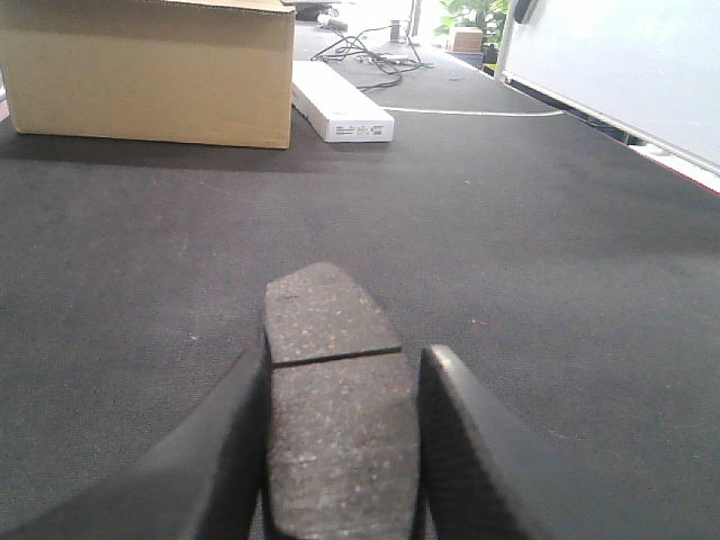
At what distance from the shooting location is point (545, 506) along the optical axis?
0.064m

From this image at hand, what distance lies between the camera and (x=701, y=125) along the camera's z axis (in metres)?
1.074

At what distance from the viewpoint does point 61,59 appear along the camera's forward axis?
0.854m

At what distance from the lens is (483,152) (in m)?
1.083

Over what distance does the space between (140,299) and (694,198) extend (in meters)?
0.912

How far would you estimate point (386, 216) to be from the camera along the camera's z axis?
0.768 m

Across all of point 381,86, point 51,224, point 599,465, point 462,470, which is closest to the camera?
point 462,470

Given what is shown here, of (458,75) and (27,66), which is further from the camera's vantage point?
(458,75)

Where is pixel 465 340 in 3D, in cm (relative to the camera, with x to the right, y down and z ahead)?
(11.3, 9.1, 52.9)

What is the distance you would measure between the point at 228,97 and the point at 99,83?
0.199 meters

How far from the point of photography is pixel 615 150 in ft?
3.870

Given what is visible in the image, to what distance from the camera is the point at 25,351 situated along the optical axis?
0.457 m

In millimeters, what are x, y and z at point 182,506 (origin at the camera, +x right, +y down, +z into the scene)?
(-19, 30, 64)

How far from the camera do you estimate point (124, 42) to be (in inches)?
33.67

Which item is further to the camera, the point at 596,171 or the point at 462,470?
the point at 596,171

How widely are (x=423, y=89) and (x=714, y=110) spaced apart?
2.399 ft

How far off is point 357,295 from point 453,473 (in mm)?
59

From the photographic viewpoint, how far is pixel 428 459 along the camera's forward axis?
10.4cm

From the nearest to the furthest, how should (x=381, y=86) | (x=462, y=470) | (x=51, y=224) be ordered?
(x=462, y=470) → (x=51, y=224) → (x=381, y=86)

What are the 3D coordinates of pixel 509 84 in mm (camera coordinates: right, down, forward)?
(530, -524, 1816)

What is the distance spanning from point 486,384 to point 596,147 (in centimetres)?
90.2

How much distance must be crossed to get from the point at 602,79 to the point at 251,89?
0.907 m
